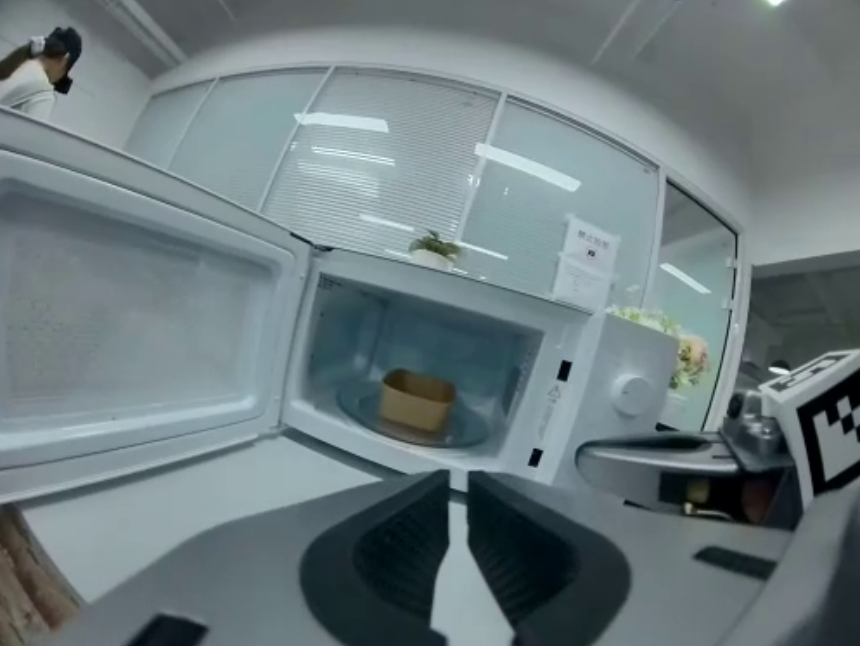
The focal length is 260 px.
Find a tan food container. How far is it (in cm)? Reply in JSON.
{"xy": [412, 399], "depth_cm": 34.5}
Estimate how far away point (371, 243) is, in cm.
118.7
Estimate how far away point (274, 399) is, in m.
0.282
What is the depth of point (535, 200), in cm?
122.6
